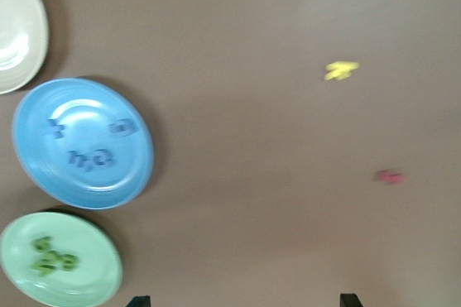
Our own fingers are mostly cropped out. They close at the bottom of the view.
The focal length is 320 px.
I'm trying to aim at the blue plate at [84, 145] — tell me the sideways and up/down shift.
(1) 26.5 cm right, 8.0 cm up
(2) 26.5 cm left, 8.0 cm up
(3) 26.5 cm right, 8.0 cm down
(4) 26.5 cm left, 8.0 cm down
2

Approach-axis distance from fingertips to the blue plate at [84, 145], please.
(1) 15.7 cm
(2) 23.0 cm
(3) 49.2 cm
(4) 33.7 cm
4

